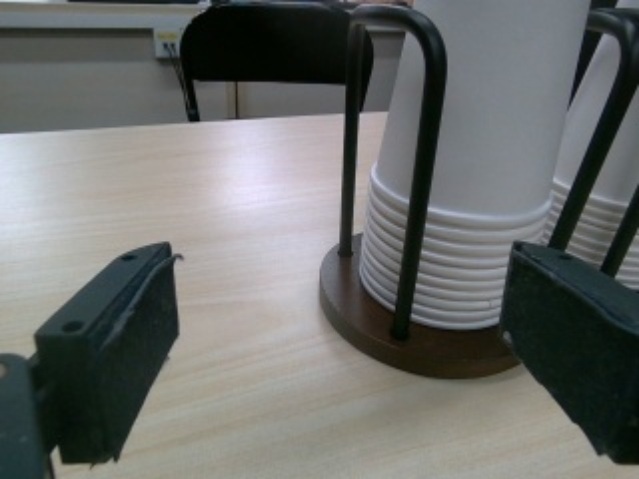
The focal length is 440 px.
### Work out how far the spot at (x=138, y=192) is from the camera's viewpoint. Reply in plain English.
Estimated at 316 mm.

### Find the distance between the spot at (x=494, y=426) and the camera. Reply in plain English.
Roughly 160 mm.

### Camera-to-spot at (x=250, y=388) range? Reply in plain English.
Roughly 168 mm.

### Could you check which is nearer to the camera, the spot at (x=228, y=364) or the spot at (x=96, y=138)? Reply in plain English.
That's the spot at (x=228, y=364).

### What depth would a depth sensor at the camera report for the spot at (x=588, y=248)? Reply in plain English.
Depth: 215 mm.

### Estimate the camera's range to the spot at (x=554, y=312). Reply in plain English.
The depth is 80 mm.

